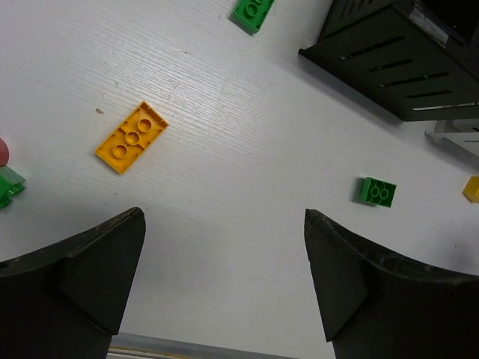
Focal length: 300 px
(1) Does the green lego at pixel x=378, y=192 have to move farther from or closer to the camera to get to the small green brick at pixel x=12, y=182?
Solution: closer
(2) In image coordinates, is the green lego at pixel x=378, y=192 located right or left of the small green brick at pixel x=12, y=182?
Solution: right
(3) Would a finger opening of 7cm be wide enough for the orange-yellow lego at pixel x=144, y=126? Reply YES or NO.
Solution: YES
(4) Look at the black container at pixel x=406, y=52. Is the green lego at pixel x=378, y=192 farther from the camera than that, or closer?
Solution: farther
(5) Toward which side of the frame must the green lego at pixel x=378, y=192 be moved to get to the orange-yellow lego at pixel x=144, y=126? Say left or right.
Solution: left
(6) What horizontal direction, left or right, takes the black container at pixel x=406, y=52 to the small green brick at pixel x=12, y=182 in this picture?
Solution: left
